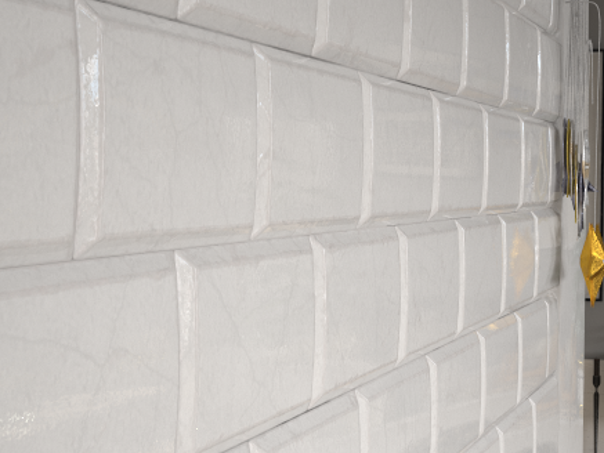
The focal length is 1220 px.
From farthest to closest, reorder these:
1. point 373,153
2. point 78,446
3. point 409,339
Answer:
1. point 409,339
2. point 373,153
3. point 78,446

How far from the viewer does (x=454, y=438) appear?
1172mm

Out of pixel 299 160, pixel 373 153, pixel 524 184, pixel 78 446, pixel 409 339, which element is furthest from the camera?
pixel 524 184

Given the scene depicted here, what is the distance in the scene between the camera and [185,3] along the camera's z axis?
66cm

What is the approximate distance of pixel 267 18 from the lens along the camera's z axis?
743mm

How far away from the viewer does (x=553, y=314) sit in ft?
5.51

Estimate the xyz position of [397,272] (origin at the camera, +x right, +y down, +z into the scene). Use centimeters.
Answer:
(8, 4, 99)

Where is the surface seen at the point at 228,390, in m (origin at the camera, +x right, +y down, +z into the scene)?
(-0.04, 0.09, 0.70)

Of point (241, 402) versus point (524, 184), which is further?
point (524, 184)

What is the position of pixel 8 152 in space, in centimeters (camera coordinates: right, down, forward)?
(-12, -3, 51)

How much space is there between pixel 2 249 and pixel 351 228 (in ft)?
1.41

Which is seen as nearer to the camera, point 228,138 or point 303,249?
point 228,138

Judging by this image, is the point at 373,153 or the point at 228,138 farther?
the point at 373,153

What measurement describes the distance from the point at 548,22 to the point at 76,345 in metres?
1.17

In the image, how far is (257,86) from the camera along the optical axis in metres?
0.74

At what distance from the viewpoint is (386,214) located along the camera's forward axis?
97cm

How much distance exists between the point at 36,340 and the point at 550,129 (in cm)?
121

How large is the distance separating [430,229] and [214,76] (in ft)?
1.49

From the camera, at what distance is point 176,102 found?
2.09 ft

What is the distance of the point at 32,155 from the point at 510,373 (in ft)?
3.19

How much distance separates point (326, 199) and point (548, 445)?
3.01ft

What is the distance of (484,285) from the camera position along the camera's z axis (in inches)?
50.2

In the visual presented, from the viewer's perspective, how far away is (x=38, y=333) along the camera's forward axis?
530 mm
